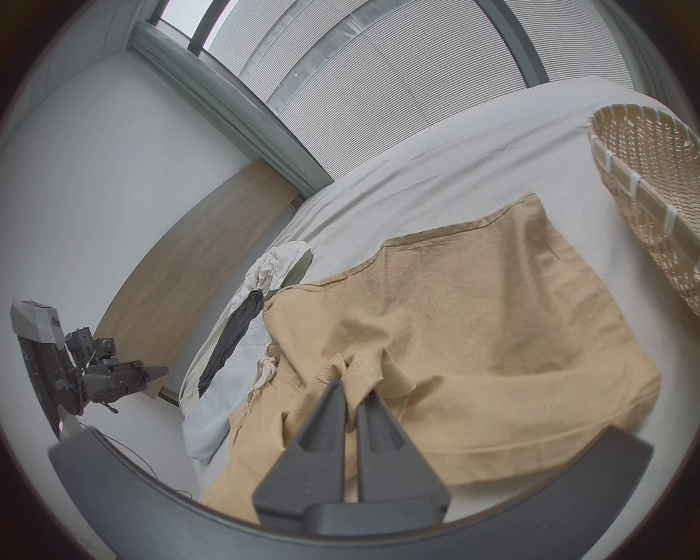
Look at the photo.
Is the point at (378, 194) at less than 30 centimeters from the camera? no
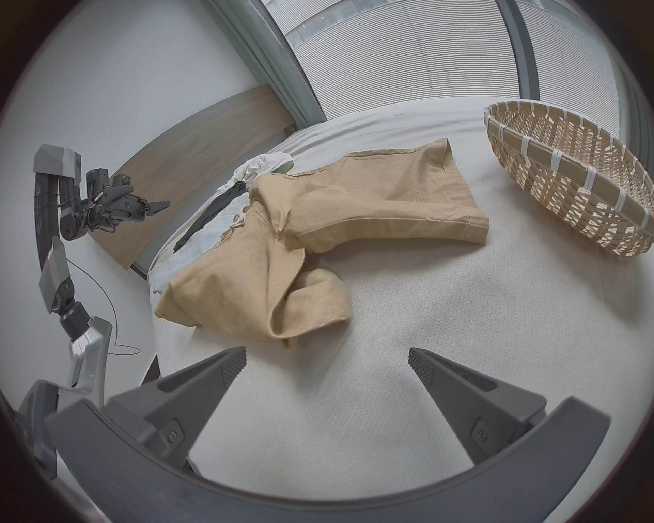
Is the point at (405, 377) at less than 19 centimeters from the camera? yes
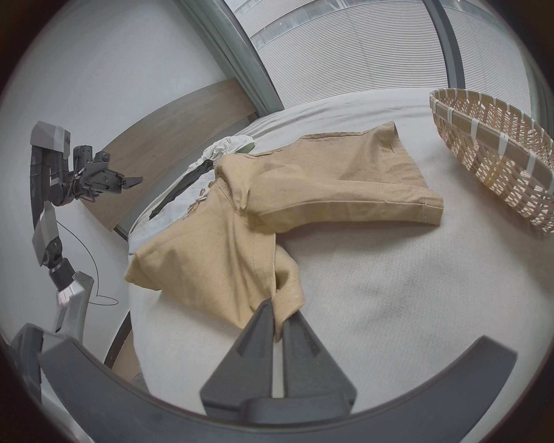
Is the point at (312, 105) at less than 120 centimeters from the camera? yes
